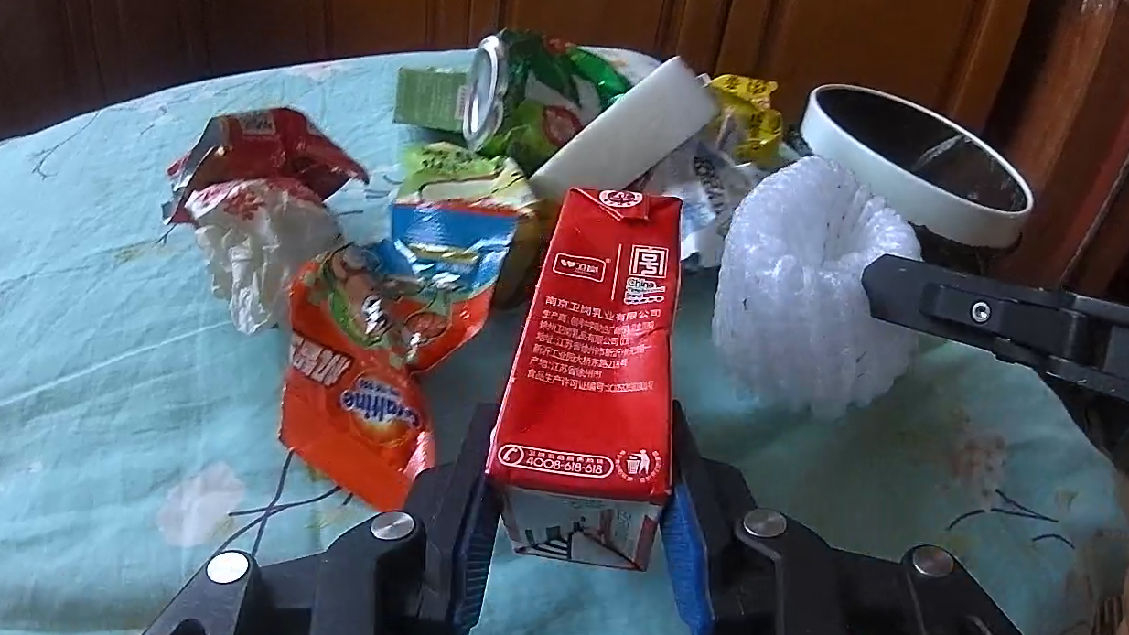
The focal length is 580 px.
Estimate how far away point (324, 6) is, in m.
1.068
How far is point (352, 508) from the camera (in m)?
0.160
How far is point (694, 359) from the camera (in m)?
0.222
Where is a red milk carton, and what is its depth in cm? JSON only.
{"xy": [588, 354], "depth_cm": 11.9}
